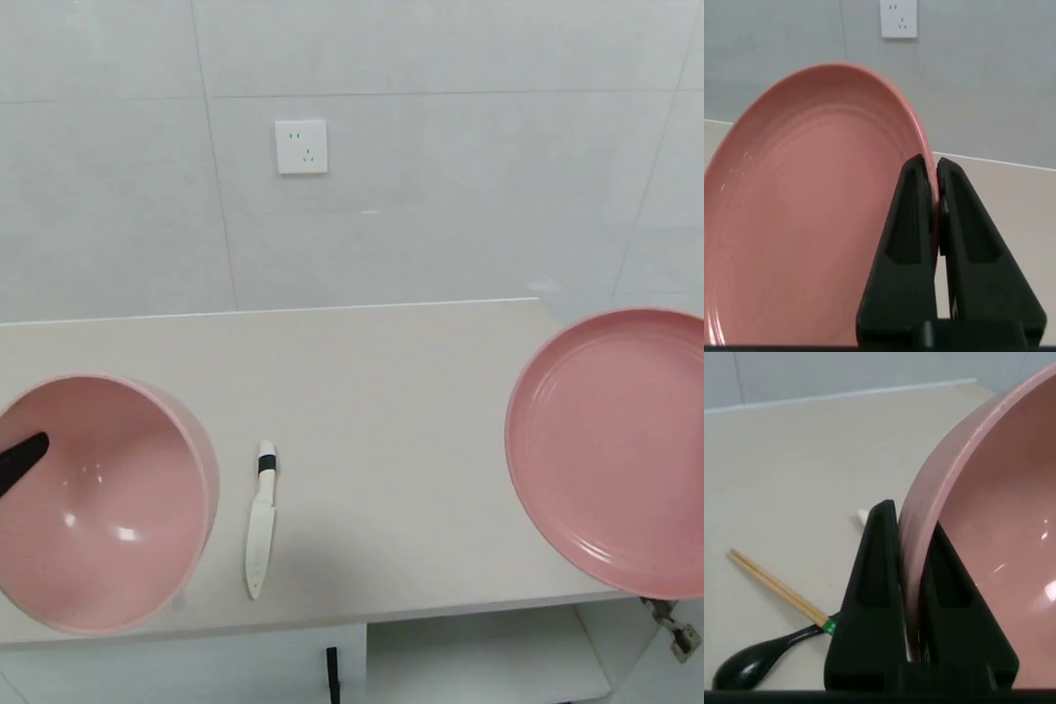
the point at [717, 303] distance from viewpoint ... 17.1cm
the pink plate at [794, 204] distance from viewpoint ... 16.8cm
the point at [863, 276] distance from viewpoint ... 13.6cm
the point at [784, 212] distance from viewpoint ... 17.1cm
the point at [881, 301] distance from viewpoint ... 6.7cm
